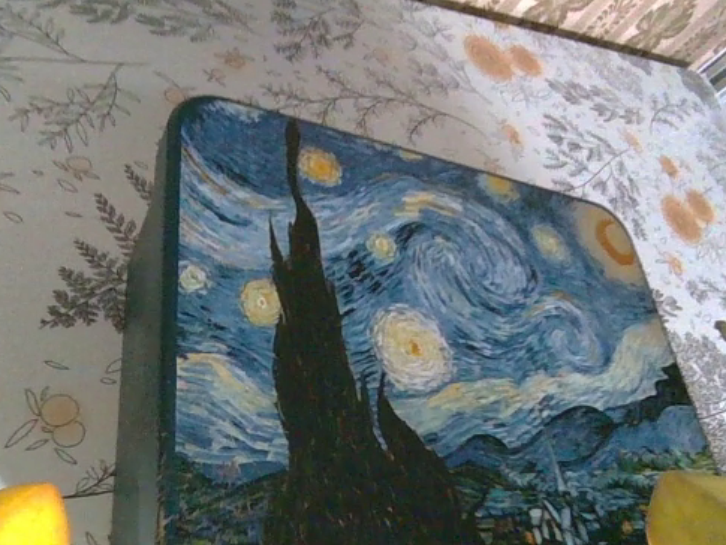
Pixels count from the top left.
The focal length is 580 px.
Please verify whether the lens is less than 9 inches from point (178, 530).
yes
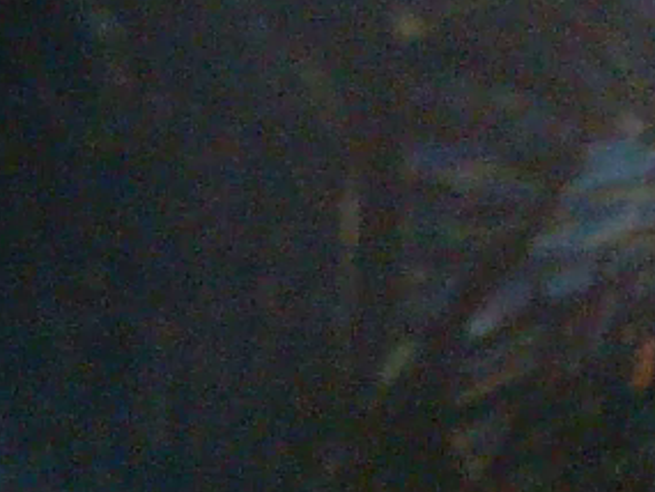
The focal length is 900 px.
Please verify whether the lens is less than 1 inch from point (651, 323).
no
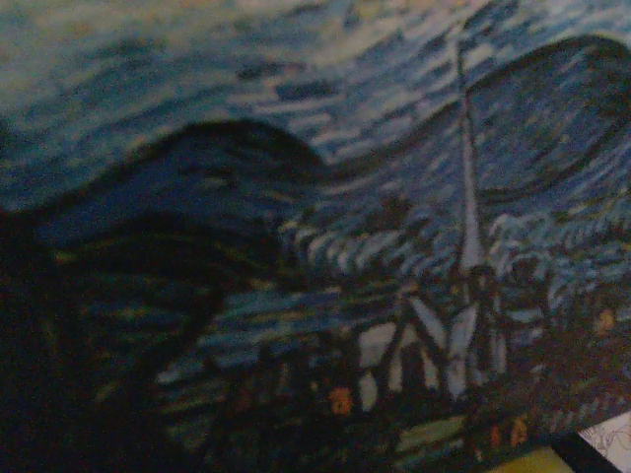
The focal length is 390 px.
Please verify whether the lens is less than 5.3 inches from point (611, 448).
no
